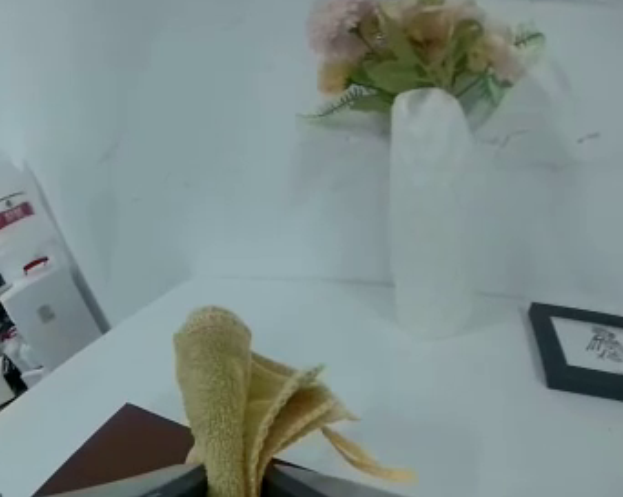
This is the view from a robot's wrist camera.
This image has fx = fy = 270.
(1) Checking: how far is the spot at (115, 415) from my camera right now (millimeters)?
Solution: Roughly 135 mm
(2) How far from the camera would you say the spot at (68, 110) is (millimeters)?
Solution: Roughly 534 mm
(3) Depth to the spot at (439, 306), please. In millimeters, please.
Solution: Roughly 245 mm
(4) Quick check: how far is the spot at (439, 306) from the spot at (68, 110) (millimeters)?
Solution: Roughly 876 mm
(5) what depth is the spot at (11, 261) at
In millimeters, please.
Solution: Roughly 678 mm
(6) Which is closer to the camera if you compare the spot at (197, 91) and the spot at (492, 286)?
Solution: The spot at (492, 286)
